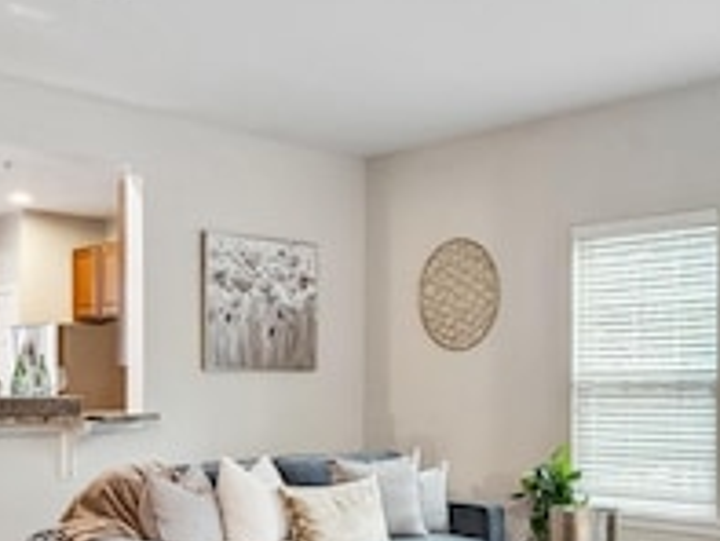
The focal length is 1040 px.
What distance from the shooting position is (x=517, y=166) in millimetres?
5720

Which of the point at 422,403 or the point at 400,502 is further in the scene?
the point at 422,403

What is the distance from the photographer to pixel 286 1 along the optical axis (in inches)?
160

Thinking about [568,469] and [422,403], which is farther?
[422,403]

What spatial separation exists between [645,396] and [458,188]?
1708 millimetres

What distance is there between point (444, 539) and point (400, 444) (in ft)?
4.33

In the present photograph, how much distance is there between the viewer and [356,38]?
14.5ft

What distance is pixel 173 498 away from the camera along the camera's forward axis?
4245mm

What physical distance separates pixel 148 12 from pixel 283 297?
2214 millimetres

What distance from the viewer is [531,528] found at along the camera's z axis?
201 inches

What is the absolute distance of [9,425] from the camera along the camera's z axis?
5.08m

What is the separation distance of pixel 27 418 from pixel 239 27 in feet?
6.92

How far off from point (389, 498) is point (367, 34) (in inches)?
84.5

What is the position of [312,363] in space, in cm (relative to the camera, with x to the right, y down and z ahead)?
(-26, 56, 621)

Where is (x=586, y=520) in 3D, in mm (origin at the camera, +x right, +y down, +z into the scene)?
(826, 909, 3632)

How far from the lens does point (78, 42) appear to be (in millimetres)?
4604

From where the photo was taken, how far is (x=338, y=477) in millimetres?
4984

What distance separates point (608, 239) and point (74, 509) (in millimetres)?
2802

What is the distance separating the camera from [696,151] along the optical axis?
16.0ft

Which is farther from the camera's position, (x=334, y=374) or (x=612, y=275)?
(x=334, y=374)

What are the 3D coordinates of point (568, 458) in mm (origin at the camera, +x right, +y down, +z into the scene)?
(1056, 949, 5084)
